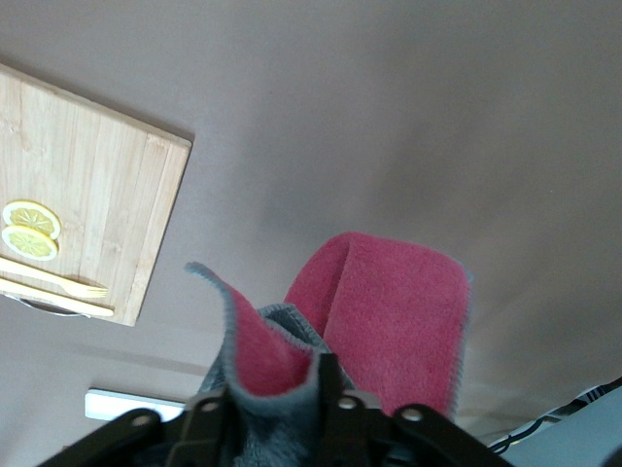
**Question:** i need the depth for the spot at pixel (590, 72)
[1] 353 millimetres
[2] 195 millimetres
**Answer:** 1

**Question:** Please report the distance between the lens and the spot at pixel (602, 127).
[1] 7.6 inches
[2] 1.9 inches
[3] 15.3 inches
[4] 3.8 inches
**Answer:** 3

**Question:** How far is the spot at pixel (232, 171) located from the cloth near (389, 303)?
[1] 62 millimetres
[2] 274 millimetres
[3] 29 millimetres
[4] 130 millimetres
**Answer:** 2

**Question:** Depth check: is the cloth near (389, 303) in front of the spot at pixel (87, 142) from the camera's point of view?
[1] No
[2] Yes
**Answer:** 2

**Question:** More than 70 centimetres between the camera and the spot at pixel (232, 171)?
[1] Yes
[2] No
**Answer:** 2

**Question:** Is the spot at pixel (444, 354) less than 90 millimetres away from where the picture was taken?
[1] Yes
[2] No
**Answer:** 2

